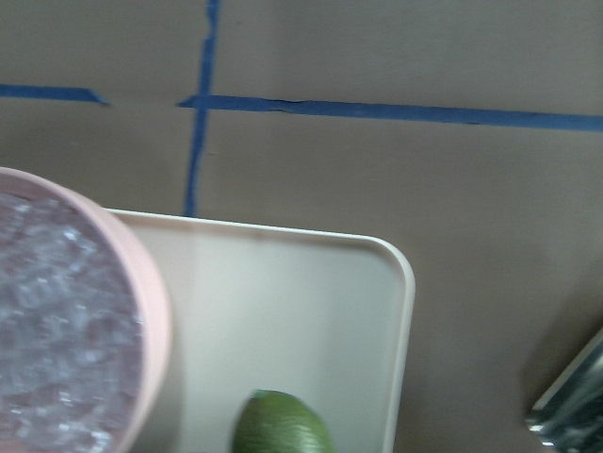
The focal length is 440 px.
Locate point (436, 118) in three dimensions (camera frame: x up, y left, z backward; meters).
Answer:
(0.073, -0.091, -0.297)

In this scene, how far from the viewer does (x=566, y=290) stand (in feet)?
0.937

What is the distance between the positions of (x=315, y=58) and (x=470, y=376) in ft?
0.803

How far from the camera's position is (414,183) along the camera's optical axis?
0.300 meters

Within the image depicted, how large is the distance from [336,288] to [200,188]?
0.408ft

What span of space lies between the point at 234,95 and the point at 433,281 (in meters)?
0.194

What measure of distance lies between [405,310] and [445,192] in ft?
0.279

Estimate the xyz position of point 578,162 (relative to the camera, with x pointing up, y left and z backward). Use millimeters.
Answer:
(41, -180, -284)

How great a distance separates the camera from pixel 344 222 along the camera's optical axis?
30.7cm

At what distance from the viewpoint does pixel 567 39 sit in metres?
0.284

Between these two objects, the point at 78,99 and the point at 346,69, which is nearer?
the point at 346,69

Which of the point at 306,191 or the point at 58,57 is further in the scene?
the point at 58,57

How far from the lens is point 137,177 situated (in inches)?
13.02

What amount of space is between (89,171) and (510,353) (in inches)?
13.07

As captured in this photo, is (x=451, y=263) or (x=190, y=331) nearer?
(x=451, y=263)

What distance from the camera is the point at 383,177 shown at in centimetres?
30.3

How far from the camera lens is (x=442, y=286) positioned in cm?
29.7

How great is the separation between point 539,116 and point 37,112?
1.215 ft

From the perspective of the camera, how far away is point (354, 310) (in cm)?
30.2

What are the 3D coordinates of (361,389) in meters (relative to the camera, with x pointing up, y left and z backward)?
(-0.113, -0.040, -0.301)

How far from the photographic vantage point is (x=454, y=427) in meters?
0.297
